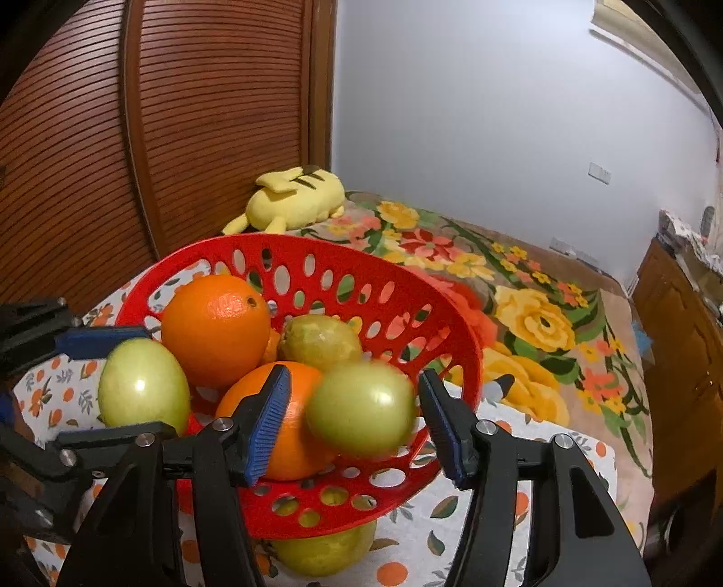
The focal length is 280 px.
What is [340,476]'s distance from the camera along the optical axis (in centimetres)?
14.6

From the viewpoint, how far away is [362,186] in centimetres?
212.2

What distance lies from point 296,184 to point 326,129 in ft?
4.13

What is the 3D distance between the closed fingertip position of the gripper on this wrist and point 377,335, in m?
0.11

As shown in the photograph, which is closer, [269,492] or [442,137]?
[269,492]

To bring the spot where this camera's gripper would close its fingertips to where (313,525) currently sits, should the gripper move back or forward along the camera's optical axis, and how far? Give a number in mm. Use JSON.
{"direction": "back", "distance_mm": 38}

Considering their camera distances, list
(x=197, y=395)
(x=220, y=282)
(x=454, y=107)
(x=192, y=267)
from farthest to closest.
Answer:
1. (x=454, y=107)
2. (x=192, y=267)
3. (x=197, y=395)
4. (x=220, y=282)

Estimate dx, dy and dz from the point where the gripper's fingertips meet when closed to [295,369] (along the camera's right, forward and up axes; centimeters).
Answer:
(-3.7, 3.6, -0.7)

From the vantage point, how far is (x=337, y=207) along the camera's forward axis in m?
1.06

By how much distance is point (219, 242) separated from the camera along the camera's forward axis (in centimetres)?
23.0

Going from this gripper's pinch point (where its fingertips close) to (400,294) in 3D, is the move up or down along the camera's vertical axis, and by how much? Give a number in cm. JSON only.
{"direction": "up", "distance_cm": 4.1}

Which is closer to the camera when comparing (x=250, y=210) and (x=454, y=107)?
(x=250, y=210)

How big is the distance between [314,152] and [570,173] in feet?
5.11

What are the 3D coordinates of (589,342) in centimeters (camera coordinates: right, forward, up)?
(74.8, 64.5, -13.9)

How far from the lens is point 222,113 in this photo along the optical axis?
655mm

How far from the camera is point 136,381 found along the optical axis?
0.09m

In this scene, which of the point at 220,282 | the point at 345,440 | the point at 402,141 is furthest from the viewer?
the point at 402,141

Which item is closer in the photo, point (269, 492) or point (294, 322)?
point (269, 492)

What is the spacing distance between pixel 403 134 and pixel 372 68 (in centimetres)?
56.5

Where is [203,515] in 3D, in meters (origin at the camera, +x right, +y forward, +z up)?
(-0.035, 0.042, -0.050)

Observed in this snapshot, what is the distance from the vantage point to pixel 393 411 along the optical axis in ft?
0.34

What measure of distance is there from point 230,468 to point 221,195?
0.93 m

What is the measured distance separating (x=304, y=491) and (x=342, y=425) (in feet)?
0.25

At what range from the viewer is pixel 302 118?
0.95 metres

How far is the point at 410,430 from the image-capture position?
0.363 ft

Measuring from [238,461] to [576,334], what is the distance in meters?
0.96

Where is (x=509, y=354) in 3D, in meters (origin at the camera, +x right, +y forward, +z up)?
(0.395, 0.621, -0.140)
